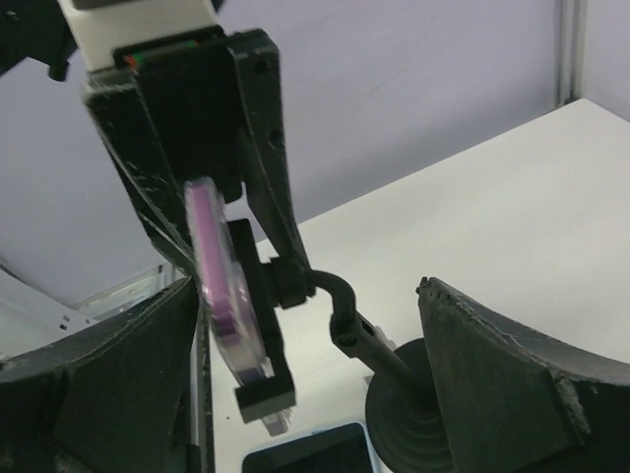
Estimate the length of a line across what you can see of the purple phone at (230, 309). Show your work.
Actual span ≈ 7.4 cm
Edges: (193, 181), (251, 381)
Apparent span = sqrt((251 - 193)^2 + (381 - 181)^2) = 208 px
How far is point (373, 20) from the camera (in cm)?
60.4
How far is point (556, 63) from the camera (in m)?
0.706
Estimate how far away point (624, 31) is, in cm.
57.8
